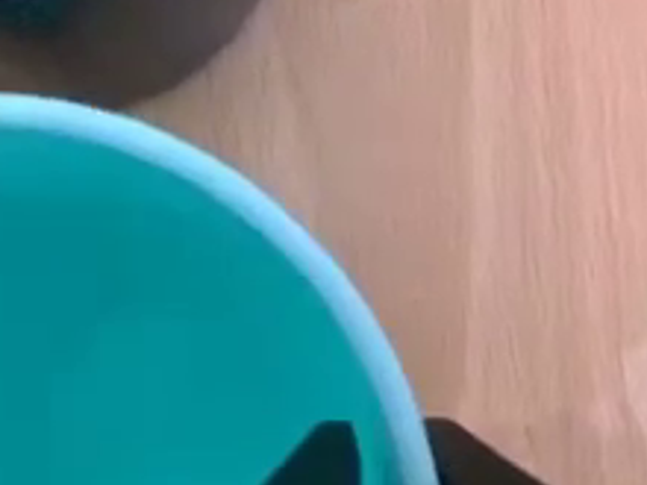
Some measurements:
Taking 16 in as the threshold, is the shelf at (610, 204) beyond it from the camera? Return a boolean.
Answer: false
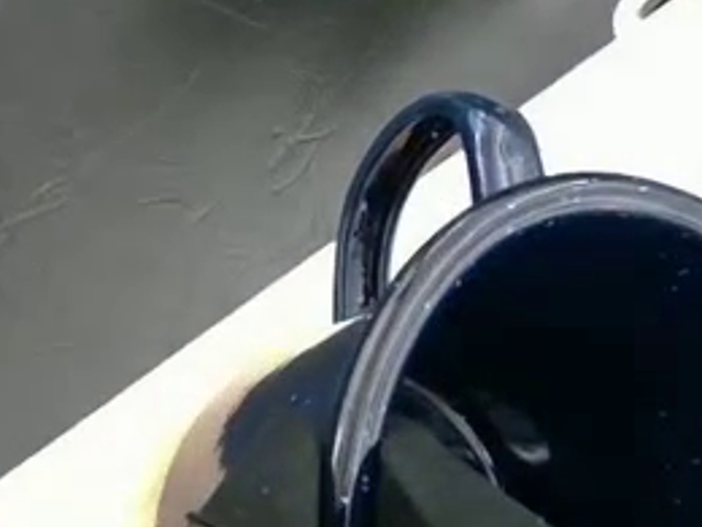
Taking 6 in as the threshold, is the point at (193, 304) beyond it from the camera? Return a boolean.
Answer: true
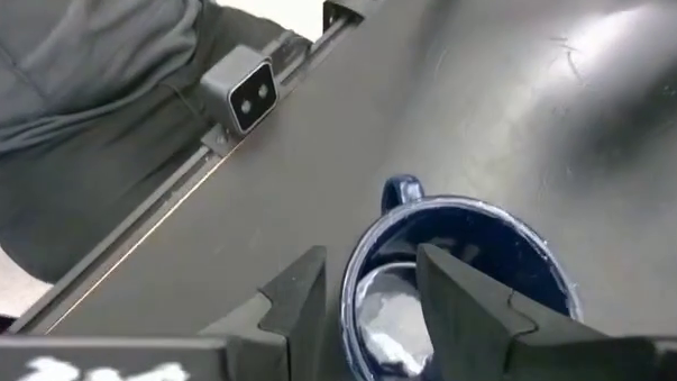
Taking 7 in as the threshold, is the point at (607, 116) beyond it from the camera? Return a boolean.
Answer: true
